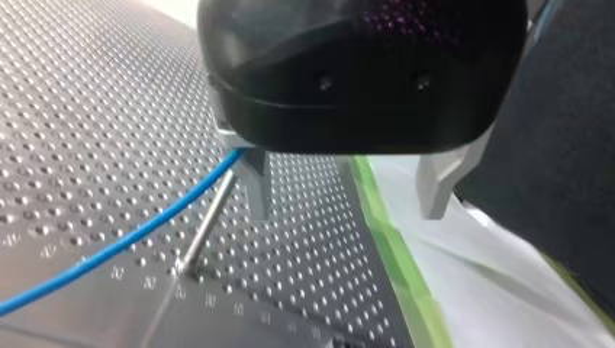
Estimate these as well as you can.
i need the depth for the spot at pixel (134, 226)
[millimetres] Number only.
311
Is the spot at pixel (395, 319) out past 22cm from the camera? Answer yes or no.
Yes.
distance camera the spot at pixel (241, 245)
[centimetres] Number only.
35.5
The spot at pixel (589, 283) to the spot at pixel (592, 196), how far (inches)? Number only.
6.0
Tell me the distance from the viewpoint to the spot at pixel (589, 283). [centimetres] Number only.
76.6
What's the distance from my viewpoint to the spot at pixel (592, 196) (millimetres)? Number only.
761
